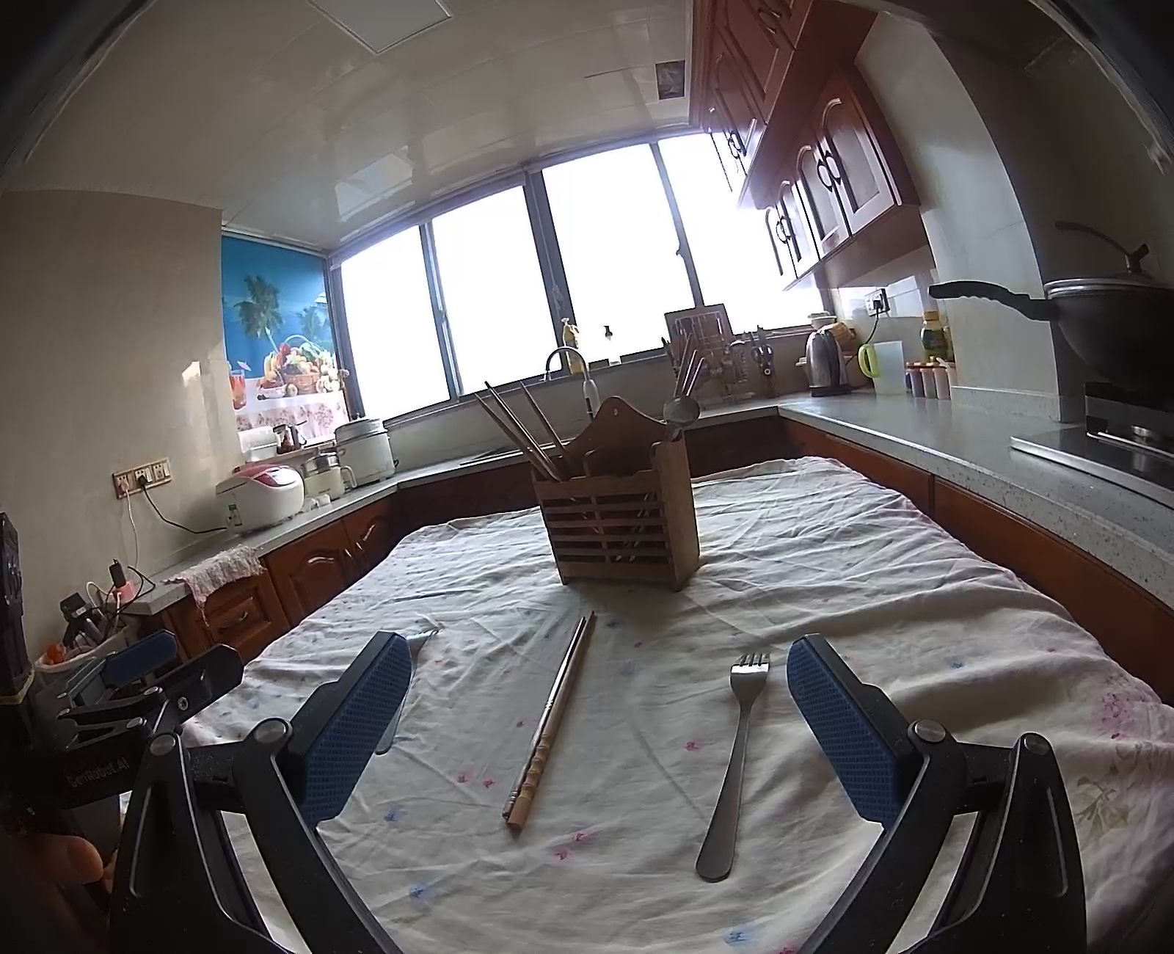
<question>What's the minimum gripper opening that fits around the slatted wooden utensil holder at <625, 521>? Tell me briefly.</question>
<answer>Roughly 14.9 centimeters.</answer>
<question>what is distance of the wooden chopstick at <515, 813> to the camera
Tell me briefly.</question>
<answer>Roughly 17.8 centimeters from the viewpoint.</answer>
<question>Which lies at the greater depth: the slatted wooden utensil holder at <625, 521> or the fork? Answer in a sentence.</question>
<answer>The slatted wooden utensil holder is deeper.</answer>
